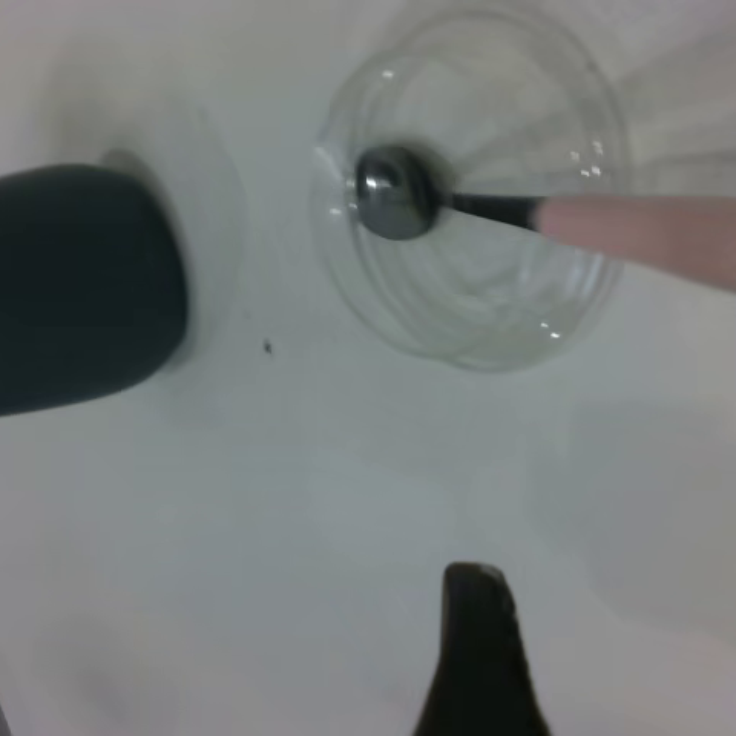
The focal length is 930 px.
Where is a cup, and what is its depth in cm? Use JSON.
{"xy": [42, 282], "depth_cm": 32.7}
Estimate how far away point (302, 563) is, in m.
0.358
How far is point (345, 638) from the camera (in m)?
0.349
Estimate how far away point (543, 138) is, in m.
0.217
